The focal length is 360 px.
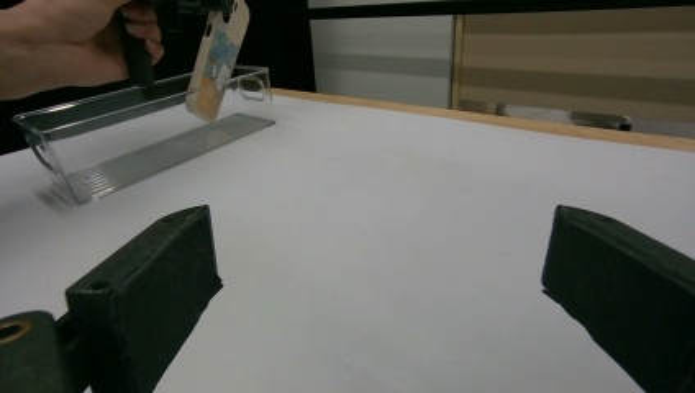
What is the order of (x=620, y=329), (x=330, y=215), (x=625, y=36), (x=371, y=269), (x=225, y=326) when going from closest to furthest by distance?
1. (x=620, y=329)
2. (x=225, y=326)
3. (x=371, y=269)
4. (x=330, y=215)
5. (x=625, y=36)

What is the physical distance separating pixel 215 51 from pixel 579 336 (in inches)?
18.22

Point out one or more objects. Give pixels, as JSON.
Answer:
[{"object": "clear tray", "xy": [154, 154]}]

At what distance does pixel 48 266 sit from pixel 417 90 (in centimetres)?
151.3

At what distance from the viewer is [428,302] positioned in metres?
0.201

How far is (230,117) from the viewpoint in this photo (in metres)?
0.436

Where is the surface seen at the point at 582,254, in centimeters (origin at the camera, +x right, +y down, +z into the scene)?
(5.4, 1.3, 8.1)

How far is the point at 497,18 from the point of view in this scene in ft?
4.210

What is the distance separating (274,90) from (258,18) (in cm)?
84.3

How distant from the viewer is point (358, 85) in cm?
175.2

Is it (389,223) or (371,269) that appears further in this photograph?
(389,223)

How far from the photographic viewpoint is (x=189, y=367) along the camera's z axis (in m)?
0.178

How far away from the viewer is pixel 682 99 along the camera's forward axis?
3.597ft

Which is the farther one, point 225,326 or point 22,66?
point 22,66

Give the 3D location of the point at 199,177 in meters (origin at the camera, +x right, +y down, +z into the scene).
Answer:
(-0.151, -0.019, 0.363)

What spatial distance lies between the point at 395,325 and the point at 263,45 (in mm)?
1479

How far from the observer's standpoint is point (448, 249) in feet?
0.780

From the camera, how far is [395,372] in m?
0.166
